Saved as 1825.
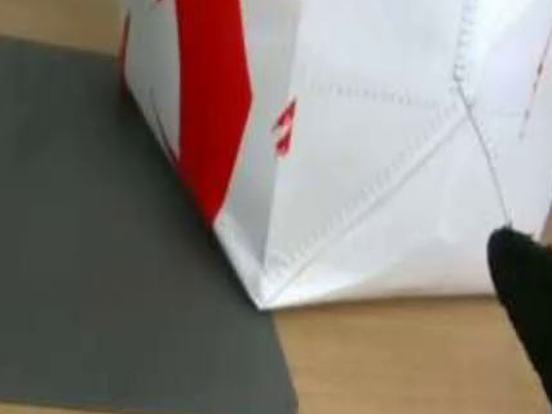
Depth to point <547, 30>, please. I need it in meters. 0.389 meters.
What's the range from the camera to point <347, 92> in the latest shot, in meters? 0.344 meters.
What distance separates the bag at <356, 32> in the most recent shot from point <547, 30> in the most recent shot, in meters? 0.126 meters.
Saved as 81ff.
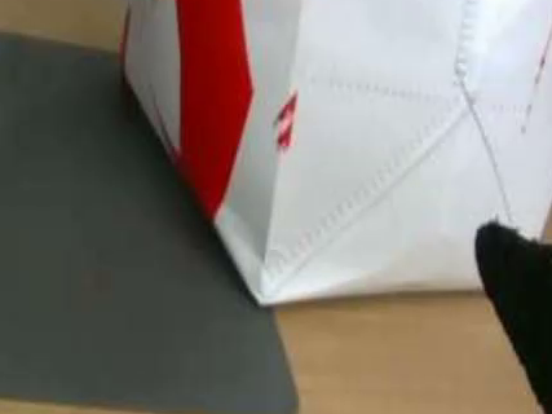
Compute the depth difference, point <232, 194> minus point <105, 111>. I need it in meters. -0.162 meters.
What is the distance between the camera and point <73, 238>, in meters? 0.388 meters.
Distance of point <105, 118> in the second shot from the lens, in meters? 0.520 meters.
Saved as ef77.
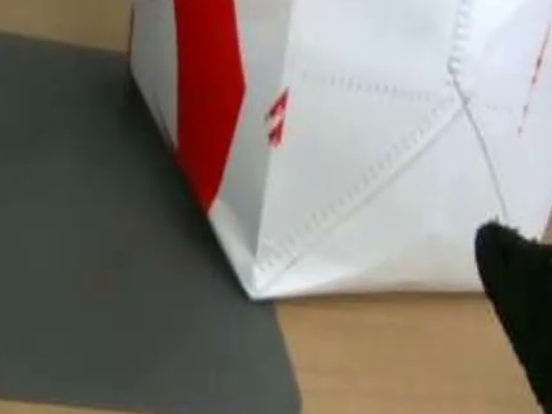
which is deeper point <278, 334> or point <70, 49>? Point <70, 49>.
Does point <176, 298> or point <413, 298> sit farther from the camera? Point <413, 298>.
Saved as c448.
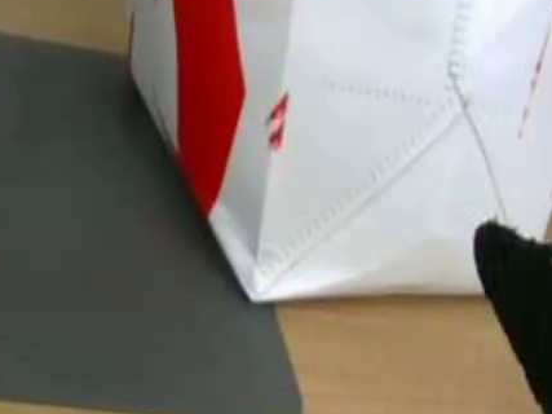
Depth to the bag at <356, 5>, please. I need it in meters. 0.331 meters.
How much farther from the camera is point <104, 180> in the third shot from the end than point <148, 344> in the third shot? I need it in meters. 0.107 meters.
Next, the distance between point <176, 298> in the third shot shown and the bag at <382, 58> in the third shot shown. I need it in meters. 0.154 meters.
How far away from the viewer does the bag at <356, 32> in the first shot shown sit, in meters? 0.333 meters.
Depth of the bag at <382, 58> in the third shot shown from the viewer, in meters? 0.346 meters.
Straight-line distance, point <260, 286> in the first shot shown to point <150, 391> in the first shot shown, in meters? 0.084 meters.
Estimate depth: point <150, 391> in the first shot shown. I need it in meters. 0.320 meters.
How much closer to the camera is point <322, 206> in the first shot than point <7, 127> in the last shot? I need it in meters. 0.104 meters.
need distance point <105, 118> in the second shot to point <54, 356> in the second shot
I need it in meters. 0.239 meters.
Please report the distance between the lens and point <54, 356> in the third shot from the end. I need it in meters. 0.313 meters.
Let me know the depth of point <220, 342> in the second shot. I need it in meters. 0.358 meters.
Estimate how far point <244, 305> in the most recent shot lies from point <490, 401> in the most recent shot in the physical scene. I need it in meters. 0.154 meters.
